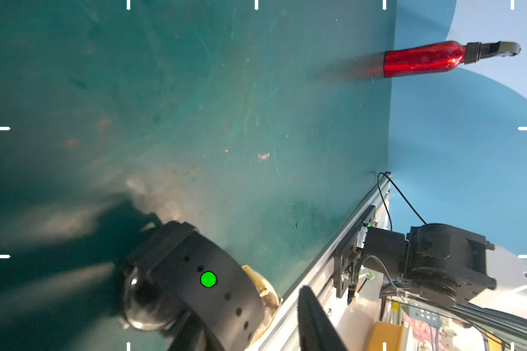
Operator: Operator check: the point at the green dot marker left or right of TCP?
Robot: left
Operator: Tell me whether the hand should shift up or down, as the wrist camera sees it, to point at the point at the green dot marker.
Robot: up
